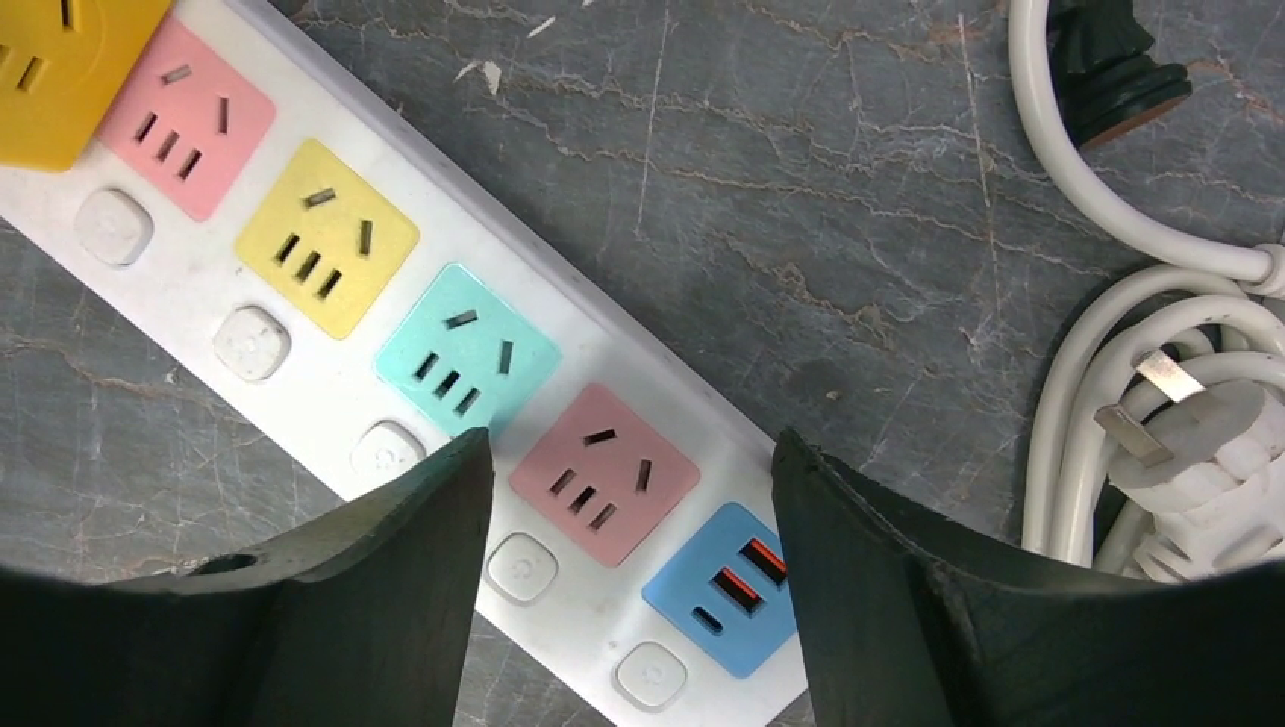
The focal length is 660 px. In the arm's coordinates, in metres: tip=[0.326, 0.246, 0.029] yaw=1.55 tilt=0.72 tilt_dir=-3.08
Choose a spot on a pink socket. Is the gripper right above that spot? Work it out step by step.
Pink socket: at (603, 474)
Where the gripper would land: (632, 437)
Gap right in the picture ≈ -0.006 m
Gap up in the picture ≈ -0.009 m
Picture right, in the arm's axes = (cos(yaw), sin(yaw)) = (cos(1.55), sin(1.55)) = (0.021, 1.000)
Picture up, in the arm's axes = (-sin(yaw), cos(yaw)) = (-1.000, 0.021)
Move = gap right × picture right + gap up × picture up = -0.006 × (0.021, 1.000) + (-0.009) × (-1.000, 0.021) = (0.009, -0.006) m
New position = tip + move = (0.326, 0.246) + (0.009, -0.006) = (0.335, 0.240) m
Length of the move = √(0.009² + (-0.006)²) = 0.011 m
Lined up (within 0.02 m)? 0.011 < 0.02, so yes
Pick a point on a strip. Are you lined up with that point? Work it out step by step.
Strip: at (168, 273)
Where the gripper would land: (632, 437)
Gap right in the picture ≈ -0.109 m
Gap up in the picture ≈ 0.038 m
Picture right, in the arm's axes = (cos(yaw), sin(yaw)) = (cos(1.55), sin(1.55)) = (0.021, 1.000)
Picture up, in the arm's axes = (-sin(yaw), cos(yaw)) = (-1.000, 0.021)
Move = gap right × picture right + gap up × picture up = -0.109 × (0.021, 1.000) + 0.038 × (-1.000, 0.021) = (-0.040, -0.108) m
New position = tip + move = (0.326, 0.246) + (-0.040, -0.108) = (0.286, 0.138) m
Length of the move = √((-0.040)² + (-0.108)²) = 0.115 m
Lined up (within 0.02 m)? 0.115 ≥ 0.02, so no
